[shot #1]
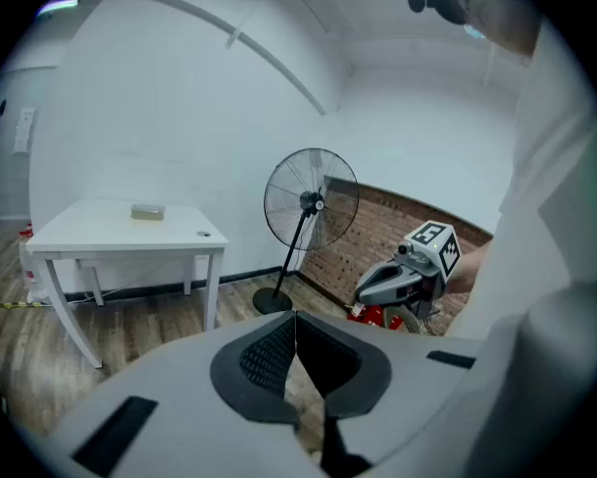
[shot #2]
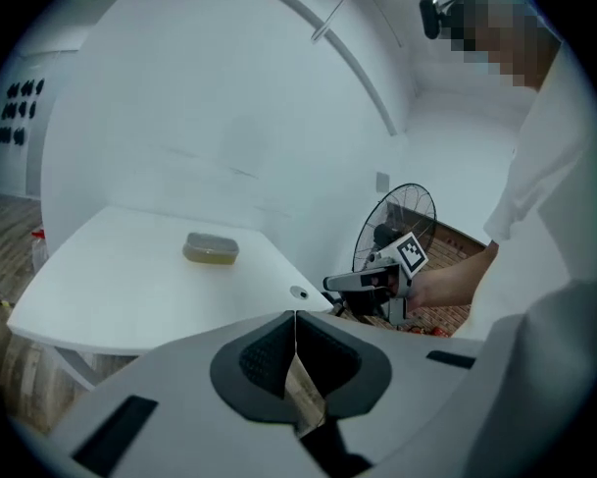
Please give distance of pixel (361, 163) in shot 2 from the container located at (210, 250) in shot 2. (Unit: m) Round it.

1.31 metres

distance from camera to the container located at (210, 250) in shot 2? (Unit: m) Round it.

0.39 metres

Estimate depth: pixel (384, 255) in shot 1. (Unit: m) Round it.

1.35 metres

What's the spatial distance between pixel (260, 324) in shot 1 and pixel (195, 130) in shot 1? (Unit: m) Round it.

1.18 metres

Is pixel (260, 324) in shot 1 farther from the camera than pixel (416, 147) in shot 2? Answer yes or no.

No

